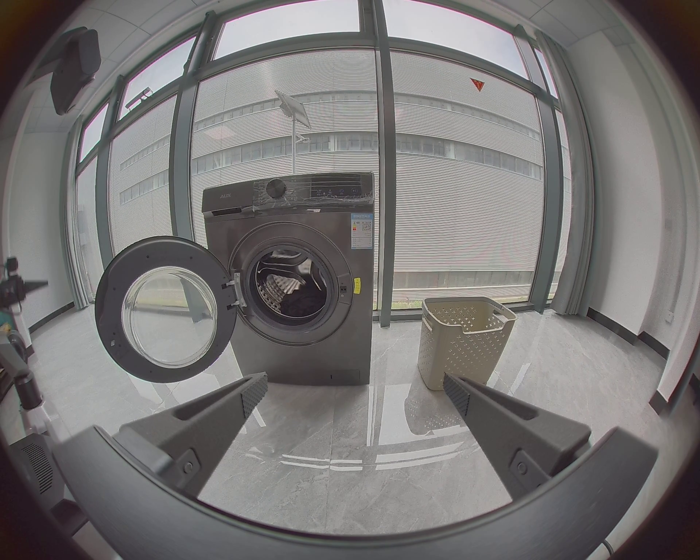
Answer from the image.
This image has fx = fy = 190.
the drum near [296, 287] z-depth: 65.4 cm
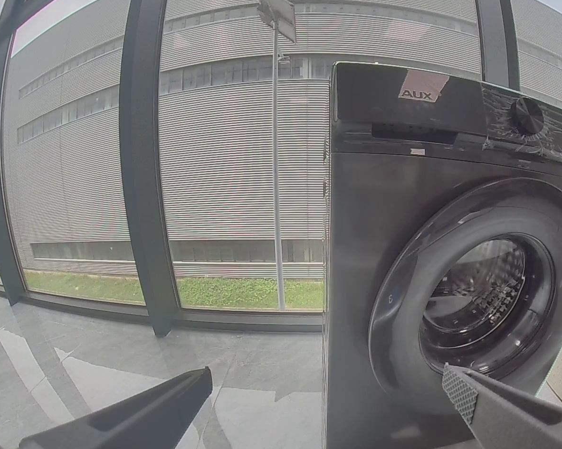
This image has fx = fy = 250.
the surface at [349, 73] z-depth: 28.5 cm
